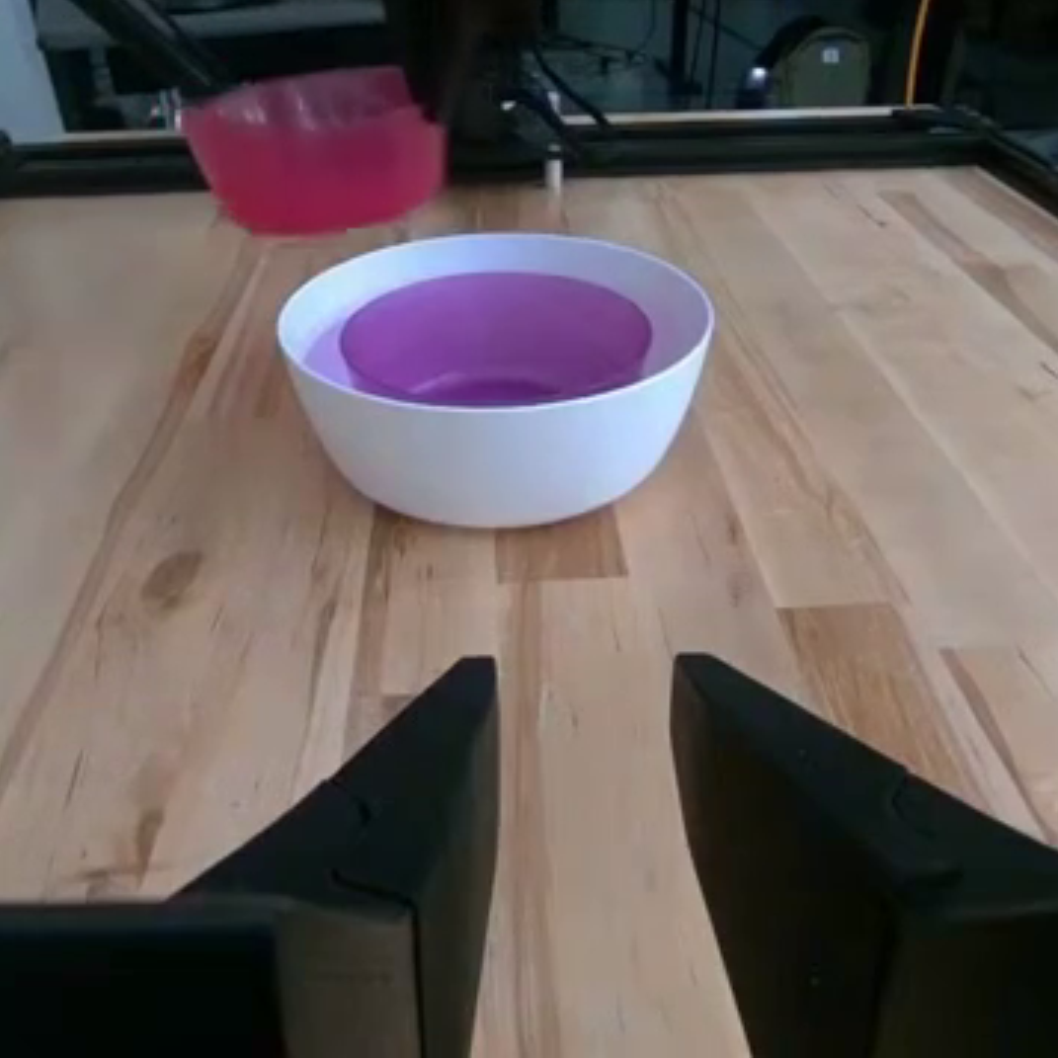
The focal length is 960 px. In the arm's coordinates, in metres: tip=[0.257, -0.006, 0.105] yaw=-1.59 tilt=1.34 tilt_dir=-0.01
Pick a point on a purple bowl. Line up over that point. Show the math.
Purple bowl: at (496, 342)
Where the gripper would land: below the picture
Error right in the picture ~ -0.019 m
Error up in the picture ~ 0.317 m
Picture right, in the arm's axes = (cos(yaw), sin(yaw)) = (cos(-1.59), sin(-1.59)) = (-0.019, -1.000)
Picture up, in the arm's axes = (-sin(yaw), cos(yaw)) = (1.000, -0.019)
Move = error right * picture right + error up * picture up = -0.019 * (-0.019, -1.000) + 0.317 * (1.000, -0.019) = (0.317, 0.013) m
Goal = tip + move = (0.257, -0.006) + (0.317, 0.013) = (0.574, 0.007) m
Distance to move = sqrt(0.317**2 + 0.013**2) = 0.317 m
Lined up before the move (within 0.02 m)? 0.317 >= 0.02, so no
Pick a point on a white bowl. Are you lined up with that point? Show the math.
White bowl: at (496, 437)
Where the gripper would land: below the picture
Error right in the picture ~ -0.017 m
Error up in the picture ~ 0.194 m
Picture right, in the arm's axes = (cos(yaw), sin(yaw)) = (cos(-1.59), sin(-1.59)) = (-0.019, -1.000)
Picture up, in the arm's axes = (-sin(yaw), cos(yaw)) = (1.000, -0.019)
Move = error right * picture right + error up * picture up = -0.017 * (-0.019, -1.000) + 0.194 * (1.000, -0.019) = (0.194, 0.013) m
Goal = tip + move = (0.257, -0.006) + (0.194, 0.013) = (0.451, 0.007) m
Distance to move = sqrt(0.194**2 + 0.013**2) = 0.194 m
Lined up (within 0.02 m)? 0.194 >= 0.02, so no
